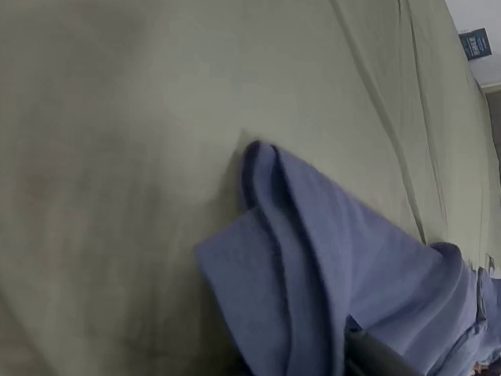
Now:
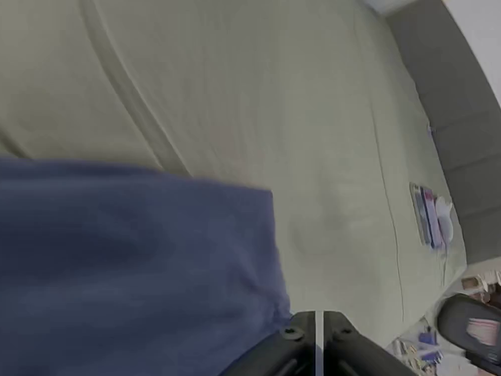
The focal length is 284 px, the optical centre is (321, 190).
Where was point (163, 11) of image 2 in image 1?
[431, 98]
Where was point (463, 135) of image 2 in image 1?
out of view
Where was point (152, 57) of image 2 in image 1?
[435, 142]
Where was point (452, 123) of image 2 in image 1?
out of view
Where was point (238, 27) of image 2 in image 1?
[448, 115]
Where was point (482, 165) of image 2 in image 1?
out of view
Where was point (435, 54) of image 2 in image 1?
out of view
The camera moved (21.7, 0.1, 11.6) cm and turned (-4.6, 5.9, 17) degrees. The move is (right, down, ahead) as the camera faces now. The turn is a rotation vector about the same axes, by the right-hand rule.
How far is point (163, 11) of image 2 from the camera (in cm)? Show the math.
Same point in image 1: (431, 98)
Lens distortion: too large to triangulate
Depth by eye ≈ 21.5 cm
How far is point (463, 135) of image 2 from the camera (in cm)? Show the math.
Same point in image 1: out of view, so can't triangulate
Depth by eye ≈ 92.6 cm
